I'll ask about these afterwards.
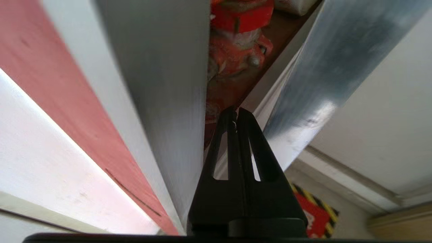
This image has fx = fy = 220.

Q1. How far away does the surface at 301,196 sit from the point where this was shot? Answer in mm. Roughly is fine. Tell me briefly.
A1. 1274 mm, roughly.

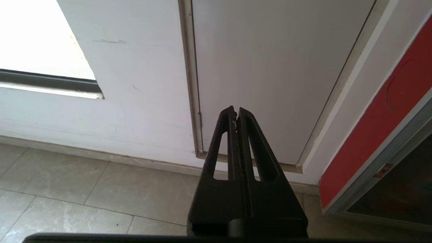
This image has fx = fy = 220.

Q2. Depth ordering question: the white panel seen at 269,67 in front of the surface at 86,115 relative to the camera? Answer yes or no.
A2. Yes.

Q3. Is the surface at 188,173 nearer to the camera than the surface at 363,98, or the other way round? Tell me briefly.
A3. The surface at 363,98, it seems.

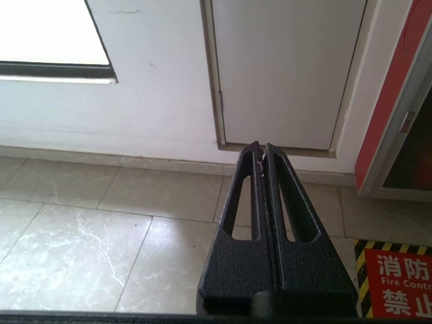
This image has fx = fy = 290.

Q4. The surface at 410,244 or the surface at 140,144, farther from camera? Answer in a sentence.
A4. It would be the surface at 140,144.

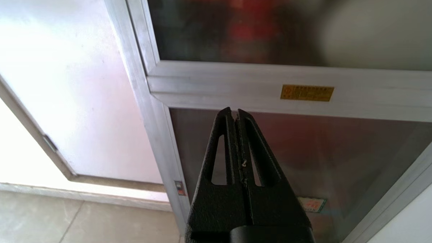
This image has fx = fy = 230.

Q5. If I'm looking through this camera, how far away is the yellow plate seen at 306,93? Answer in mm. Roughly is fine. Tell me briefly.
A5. Estimated at 424 mm.

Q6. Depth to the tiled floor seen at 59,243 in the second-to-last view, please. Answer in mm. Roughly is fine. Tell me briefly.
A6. Roughly 1396 mm from the viewpoint.

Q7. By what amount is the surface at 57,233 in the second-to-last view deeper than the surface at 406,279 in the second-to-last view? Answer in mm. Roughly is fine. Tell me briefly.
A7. Close to 324 mm.

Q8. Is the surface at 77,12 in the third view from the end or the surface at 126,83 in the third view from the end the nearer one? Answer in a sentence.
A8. The surface at 77,12 in the third view from the end is closest.

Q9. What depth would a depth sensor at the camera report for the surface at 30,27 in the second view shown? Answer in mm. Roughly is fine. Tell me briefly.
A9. About 883 mm.

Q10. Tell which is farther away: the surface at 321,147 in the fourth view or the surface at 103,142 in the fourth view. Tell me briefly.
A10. The surface at 103,142 in the fourth view.

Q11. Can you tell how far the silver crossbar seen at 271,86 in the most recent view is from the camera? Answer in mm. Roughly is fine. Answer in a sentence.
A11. The depth is 428 mm.

